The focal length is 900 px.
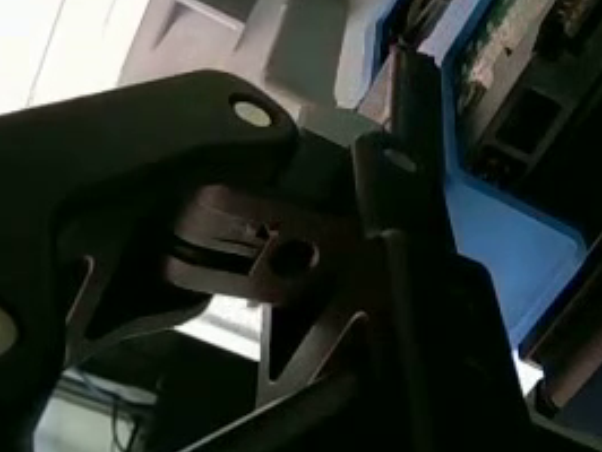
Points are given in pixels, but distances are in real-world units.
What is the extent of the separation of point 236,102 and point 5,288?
4.4cm

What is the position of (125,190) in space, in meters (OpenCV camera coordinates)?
(-0.017, -0.004, 0.093)

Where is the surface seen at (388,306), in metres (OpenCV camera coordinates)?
(0.009, 0.008, 0.089)

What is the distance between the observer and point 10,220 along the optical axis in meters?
0.08

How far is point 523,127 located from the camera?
0.421 ft

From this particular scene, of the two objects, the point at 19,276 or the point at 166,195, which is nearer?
the point at 19,276

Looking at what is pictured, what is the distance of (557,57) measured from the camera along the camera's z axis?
12.4cm

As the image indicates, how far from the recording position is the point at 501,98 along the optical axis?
129mm

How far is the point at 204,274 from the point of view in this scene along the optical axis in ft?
0.35

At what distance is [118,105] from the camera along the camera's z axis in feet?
0.34

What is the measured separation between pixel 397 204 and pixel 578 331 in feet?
0.14

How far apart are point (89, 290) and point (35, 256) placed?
0.057ft

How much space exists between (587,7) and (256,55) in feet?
1.18

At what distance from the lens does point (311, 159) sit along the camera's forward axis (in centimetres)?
11.5

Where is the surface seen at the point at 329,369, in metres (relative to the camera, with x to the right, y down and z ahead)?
(0.003, 0.015, 0.097)

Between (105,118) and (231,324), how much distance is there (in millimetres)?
485

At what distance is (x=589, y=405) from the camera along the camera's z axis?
117 mm

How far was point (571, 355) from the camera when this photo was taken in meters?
0.13

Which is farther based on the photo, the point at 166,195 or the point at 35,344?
the point at 166,195

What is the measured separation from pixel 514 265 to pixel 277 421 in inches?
2.44
